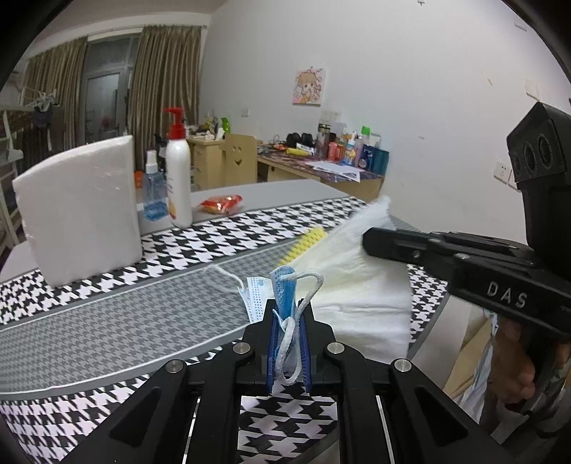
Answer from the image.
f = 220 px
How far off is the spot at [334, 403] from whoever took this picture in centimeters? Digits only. 14.1
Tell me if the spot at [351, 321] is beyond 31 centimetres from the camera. No.
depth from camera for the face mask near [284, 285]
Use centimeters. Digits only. 10.7
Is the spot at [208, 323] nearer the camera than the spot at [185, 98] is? Yes.
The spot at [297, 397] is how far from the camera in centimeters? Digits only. 14.4
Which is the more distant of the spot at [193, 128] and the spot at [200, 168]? spot at [193, 128]
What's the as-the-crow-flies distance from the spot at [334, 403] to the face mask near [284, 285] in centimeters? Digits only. 11.7
